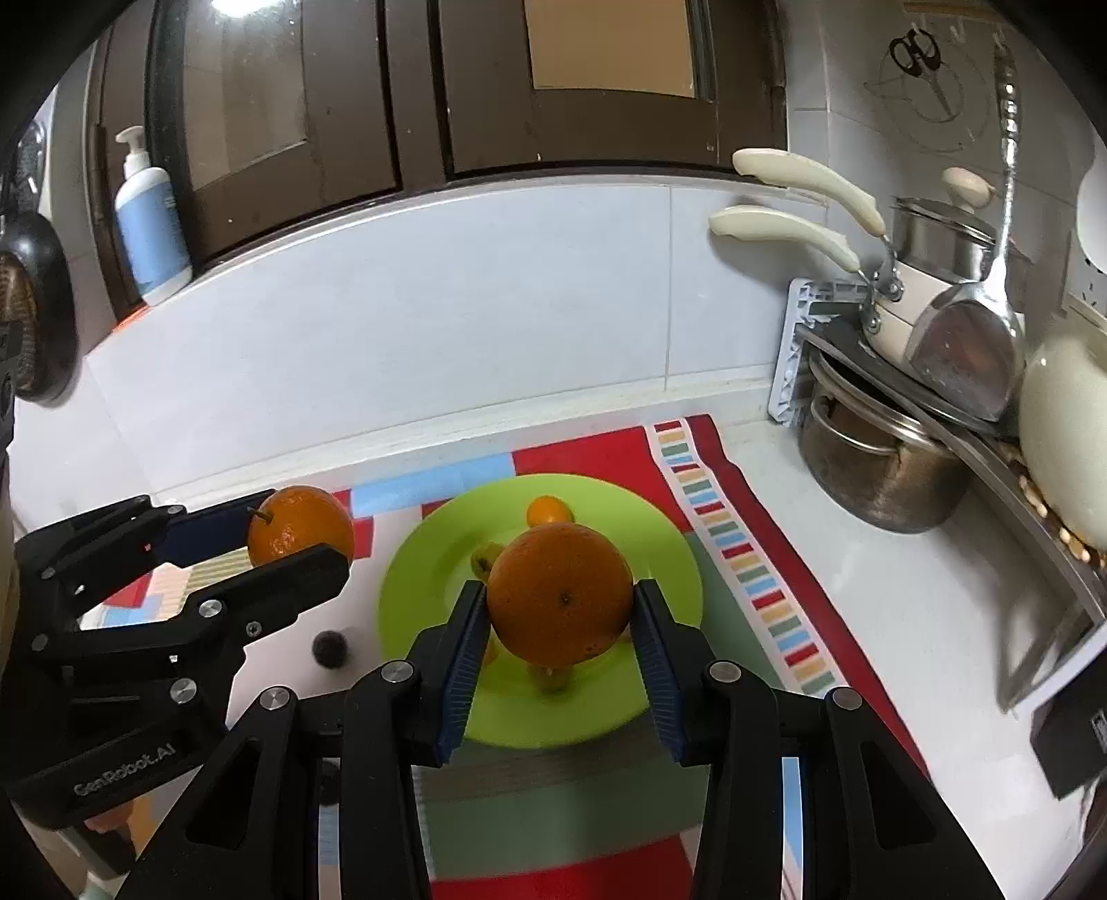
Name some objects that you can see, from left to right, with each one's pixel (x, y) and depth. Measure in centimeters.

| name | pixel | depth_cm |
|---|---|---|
| green plate | [426, 575] | 29.4 |
| small yellow fruit | [483, 558] | 28.4 |
| small yellow fruit | [546, 680] | 22.1 |
| stainless steel pot | [875, 460] | 27.6 |

